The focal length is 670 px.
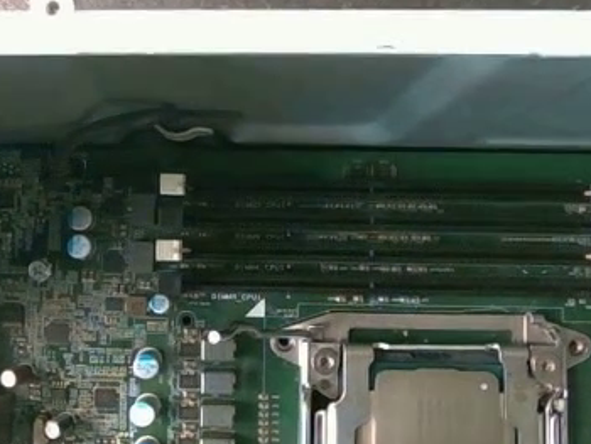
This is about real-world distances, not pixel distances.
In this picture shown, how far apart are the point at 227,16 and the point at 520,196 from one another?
17.2 cm

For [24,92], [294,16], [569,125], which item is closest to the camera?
[294,16]

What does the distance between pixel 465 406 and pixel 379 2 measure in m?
0.168

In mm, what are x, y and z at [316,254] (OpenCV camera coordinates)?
(6, 10, 221)

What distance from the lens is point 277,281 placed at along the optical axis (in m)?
0.221

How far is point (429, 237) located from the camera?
22.3 cm

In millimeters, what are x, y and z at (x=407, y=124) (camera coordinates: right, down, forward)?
(31, -28, 193)

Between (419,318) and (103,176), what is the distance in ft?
0.372

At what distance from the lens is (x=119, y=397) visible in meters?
0.218

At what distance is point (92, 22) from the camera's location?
73mm

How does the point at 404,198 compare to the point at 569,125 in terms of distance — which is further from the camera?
the point at 404,198

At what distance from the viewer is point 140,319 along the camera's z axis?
219mm

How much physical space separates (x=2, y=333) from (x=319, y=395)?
10.6 centimetres

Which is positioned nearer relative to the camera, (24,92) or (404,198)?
(24,92)

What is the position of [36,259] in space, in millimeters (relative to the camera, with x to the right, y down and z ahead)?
(-87, 13, 218)

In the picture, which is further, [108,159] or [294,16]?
[108,159]

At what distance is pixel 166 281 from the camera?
0.655 ft

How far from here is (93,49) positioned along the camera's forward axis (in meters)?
0.073

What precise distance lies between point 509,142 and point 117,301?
13.6 centimetres

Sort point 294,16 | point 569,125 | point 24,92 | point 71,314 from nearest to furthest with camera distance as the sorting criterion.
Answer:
point 294,16
point 24,92
point 569,125
point 71,314

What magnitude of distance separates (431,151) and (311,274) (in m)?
0.057

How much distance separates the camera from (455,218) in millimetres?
224

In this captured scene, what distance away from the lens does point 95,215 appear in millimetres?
218
